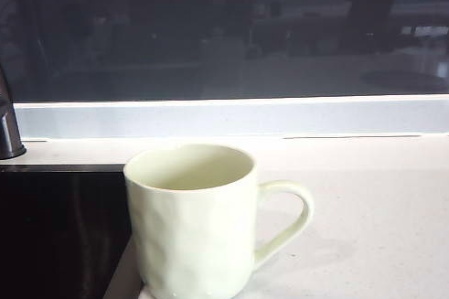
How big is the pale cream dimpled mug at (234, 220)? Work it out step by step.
Actual span ≈ 12.4 cm
Endpoints: (133, 234), (314, 210)
Span in the image = √((314 - 133)² + (234 - 210)²) = 183 px
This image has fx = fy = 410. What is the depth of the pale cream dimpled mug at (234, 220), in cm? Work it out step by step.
Depth = focal length · actual span / span in the image = 410 · 12.4 / 183 = 27.8 cm
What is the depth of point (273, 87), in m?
0.60
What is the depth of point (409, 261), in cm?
32.3
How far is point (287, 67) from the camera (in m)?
0.59
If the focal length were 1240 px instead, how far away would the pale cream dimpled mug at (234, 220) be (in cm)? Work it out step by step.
Depth = focal length · actual span / span in the image = 1240 · 12.4 / 183 = 84.0 cm
